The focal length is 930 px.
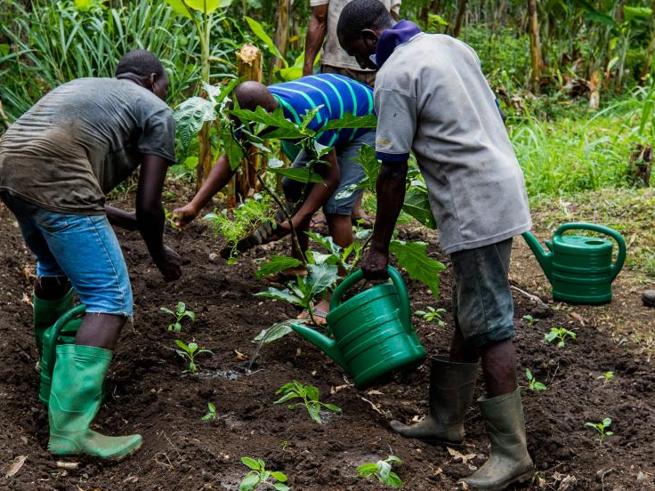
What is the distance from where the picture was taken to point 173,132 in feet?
12.3

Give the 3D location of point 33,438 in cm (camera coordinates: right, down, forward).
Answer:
(-116, 77, 368)

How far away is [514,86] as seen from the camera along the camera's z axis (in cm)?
1120

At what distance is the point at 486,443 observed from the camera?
3.77 meters

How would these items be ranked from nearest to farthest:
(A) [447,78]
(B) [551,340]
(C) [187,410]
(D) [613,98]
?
(A) [447,78] < (C) [187,410] < (B) [551,340] < (D) [613,98]

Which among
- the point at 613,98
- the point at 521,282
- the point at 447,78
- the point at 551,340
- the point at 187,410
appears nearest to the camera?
the point at 447,78

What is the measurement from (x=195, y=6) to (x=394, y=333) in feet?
11.9

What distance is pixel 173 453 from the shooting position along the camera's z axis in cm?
349

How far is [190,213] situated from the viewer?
450 cm

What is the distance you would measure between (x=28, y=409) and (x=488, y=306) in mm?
1991

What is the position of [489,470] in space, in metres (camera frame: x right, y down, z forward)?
(0.59, 0.81, 3.39)

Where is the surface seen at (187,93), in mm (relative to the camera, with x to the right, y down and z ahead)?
(-1210, -1310, 8042)

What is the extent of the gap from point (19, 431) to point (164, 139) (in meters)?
1.29

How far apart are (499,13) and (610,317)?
10.0m

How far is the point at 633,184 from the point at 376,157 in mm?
4713

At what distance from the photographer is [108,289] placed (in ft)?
11.9

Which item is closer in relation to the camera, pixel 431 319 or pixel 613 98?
pixel 431 319

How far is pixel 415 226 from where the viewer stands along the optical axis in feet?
21.6

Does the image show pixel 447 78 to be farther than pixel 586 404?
No

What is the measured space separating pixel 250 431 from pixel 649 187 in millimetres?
4749

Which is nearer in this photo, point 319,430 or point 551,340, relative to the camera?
point 319,430

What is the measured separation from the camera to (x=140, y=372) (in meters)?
4.32

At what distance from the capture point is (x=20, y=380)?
418 centimetres
